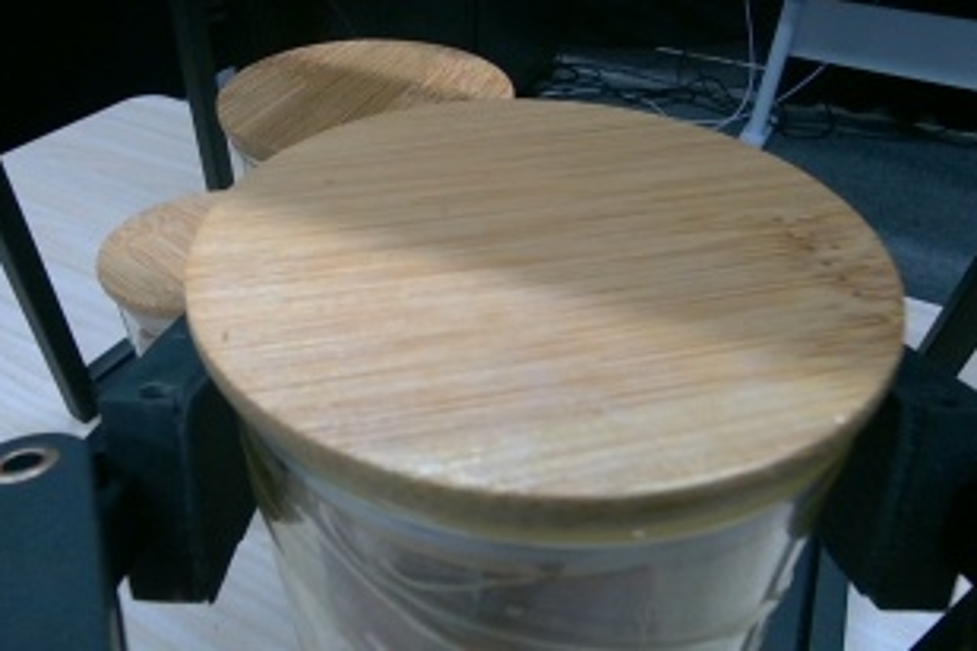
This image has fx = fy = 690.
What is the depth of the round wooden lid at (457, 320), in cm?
6.5
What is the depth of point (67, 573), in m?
0.052
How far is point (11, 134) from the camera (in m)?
1.212
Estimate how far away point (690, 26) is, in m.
1.975
